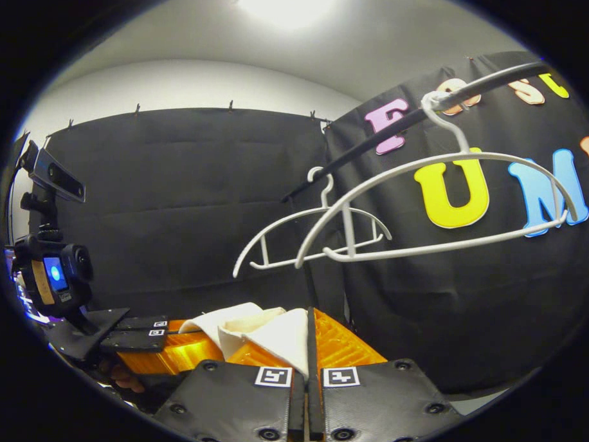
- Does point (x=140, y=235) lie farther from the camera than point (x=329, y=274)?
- no
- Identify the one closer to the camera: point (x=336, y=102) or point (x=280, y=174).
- point (x=280, y=174)
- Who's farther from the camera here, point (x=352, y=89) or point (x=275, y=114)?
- point (x=352, y=89)
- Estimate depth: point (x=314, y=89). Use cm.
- 186.4 centimetres
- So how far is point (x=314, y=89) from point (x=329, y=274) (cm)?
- 215.8 centimetres
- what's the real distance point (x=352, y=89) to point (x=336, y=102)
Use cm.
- 38.1 centimetres
